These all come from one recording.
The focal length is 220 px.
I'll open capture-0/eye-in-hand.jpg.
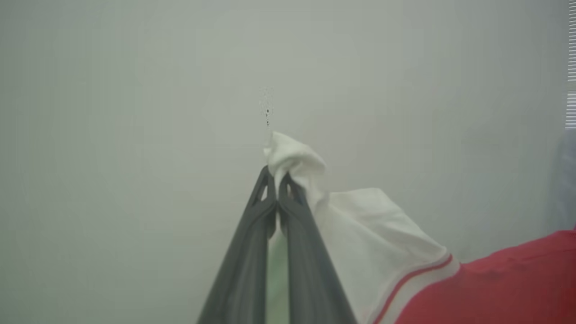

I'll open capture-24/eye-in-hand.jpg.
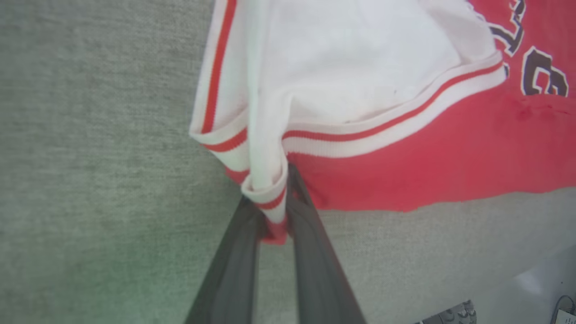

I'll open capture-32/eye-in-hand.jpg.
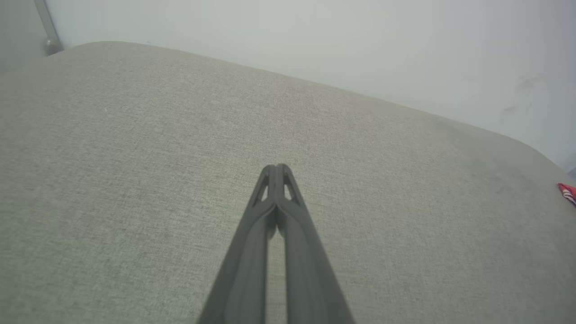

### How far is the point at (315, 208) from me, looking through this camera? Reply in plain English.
The scene depth at the point at (315, 208) is 0.215 m.

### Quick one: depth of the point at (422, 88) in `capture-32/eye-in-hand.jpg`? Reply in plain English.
The camera is separated from the point at (422, 88) in `capture-32/eye-in-hand.jpg` by 0.666 m.

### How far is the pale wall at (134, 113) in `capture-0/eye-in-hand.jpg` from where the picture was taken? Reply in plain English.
The estimated depth of the pale wall at (134, 113) in `capture-0/eye-in-hand.jpg` from the camera is 0.406 m.

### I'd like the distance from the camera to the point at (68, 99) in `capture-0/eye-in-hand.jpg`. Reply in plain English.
Relative to the camera, the point at (68, 99) in `capture-0/eye-in-hand.jpg` sits at a depth of 0.386 m.

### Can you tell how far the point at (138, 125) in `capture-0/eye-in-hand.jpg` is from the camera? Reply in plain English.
The z-distance from the camera to the point at (138, 125) in `capture-0/eye-in-hand.jpg` is 0.407 m.

